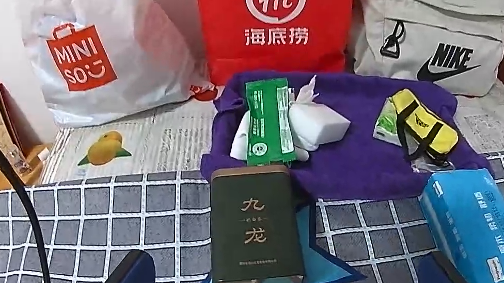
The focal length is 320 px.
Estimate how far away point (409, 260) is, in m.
0.321
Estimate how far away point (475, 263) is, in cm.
25.7
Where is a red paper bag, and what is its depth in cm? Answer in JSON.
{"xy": [274, 1], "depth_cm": 40.6}
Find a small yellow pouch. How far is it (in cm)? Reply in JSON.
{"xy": [426, 122], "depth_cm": 41.0}
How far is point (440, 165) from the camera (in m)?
0.397
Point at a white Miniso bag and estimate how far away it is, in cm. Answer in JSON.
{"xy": [85, 21], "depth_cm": 29.8}
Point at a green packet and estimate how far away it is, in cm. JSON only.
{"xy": [267, 122], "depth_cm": 37.9}
